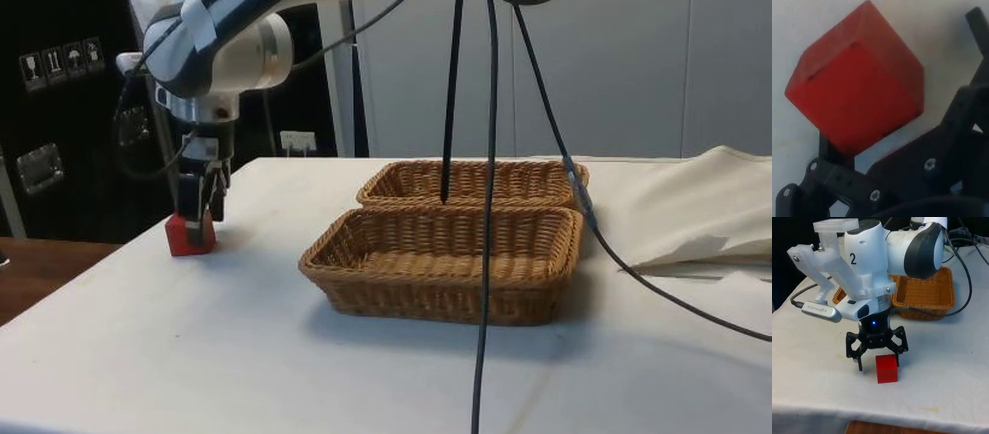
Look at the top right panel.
width of the red cube at pixel (855, 89)?
1) 3.3 cm
2) 6.5 cm
-> 2
What's the range from the camera to the red cube at pixel (855, 89)?
1) 2.5 cm
2) 10.6 cm
3) 5.2 cm
4) 21.6 cm
-> 4
